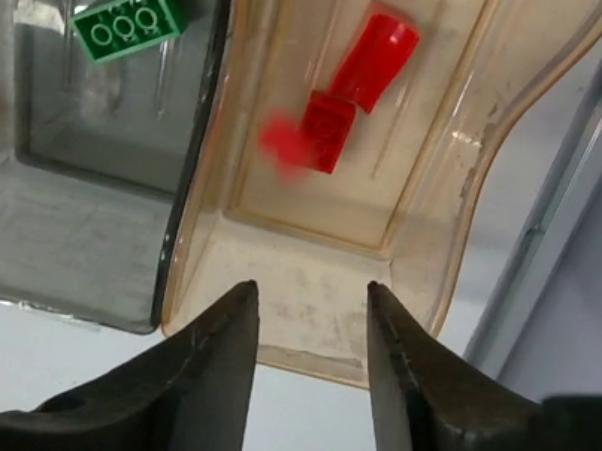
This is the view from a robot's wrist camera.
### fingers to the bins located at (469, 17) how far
10.3 centimeters.

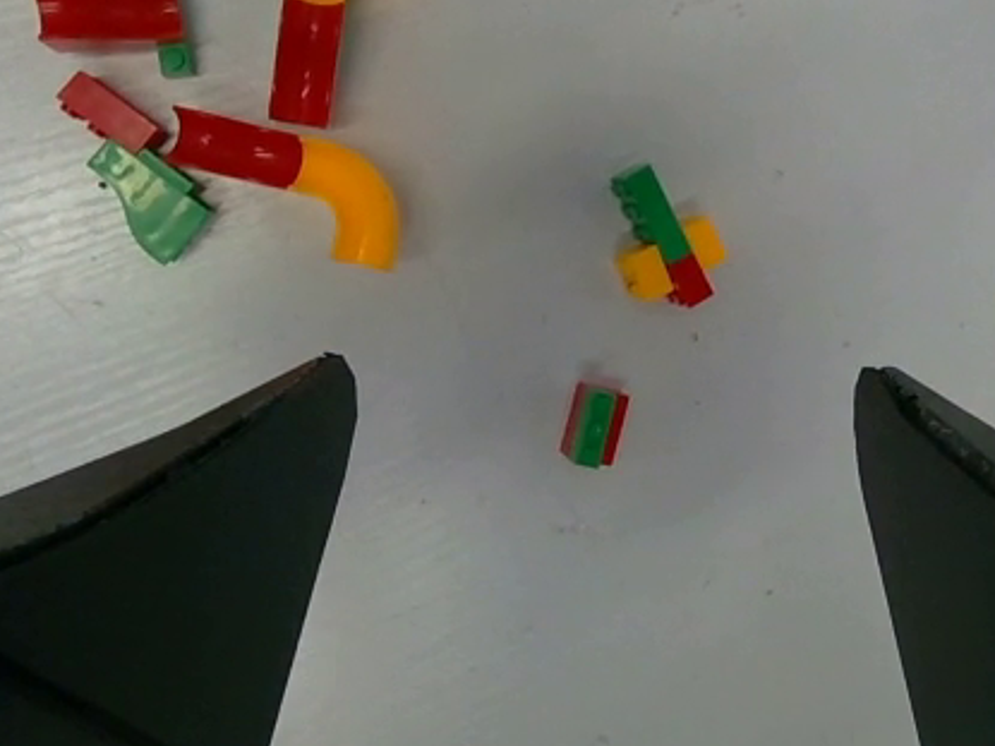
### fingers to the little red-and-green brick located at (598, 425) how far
15.0 centimeters.

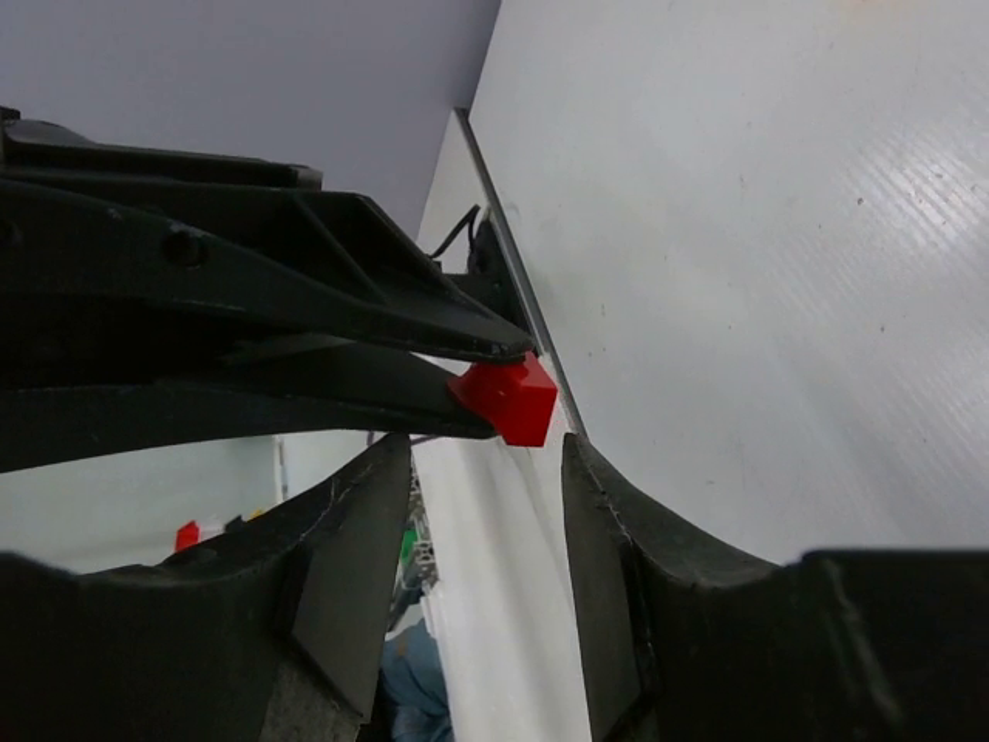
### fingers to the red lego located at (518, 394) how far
1.6 centimeters.

